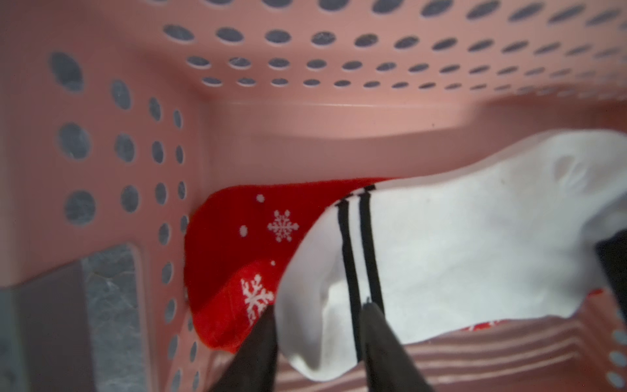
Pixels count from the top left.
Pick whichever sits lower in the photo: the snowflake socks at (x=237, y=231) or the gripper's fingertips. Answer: the gripper's fingertips
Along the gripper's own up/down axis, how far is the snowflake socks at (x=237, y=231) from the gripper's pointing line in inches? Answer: up 0.9 inches
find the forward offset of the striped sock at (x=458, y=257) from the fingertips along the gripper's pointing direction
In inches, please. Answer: 1.3 inches
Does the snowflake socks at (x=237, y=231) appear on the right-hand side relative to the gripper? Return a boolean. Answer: false
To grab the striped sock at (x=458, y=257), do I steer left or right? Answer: right
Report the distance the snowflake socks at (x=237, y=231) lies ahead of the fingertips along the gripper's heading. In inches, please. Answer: 1.1 inches
